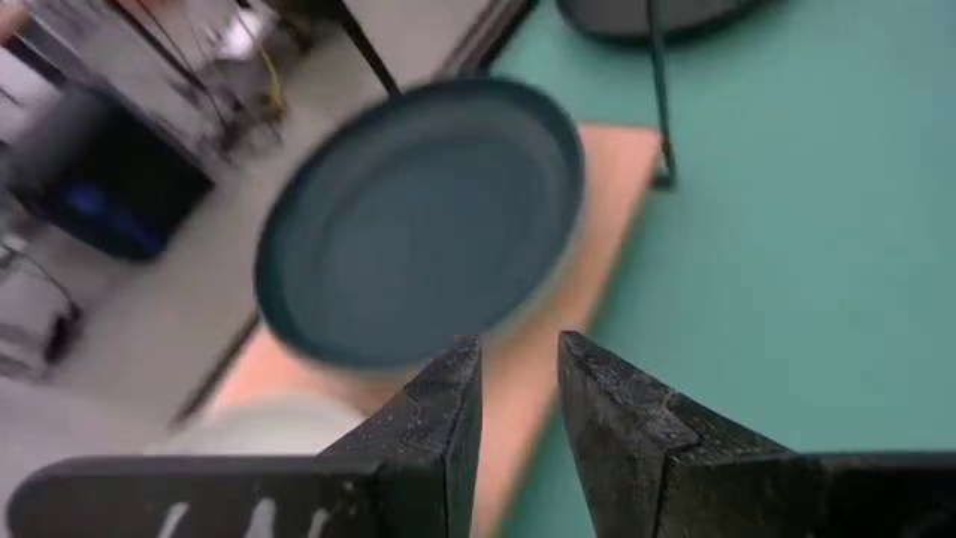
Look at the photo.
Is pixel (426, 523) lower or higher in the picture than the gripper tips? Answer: lower
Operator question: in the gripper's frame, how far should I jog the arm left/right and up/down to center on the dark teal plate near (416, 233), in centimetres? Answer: left 5.0, down 2.1
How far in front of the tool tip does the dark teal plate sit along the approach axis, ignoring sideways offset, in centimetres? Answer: 18.3
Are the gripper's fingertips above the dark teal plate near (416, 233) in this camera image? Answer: no
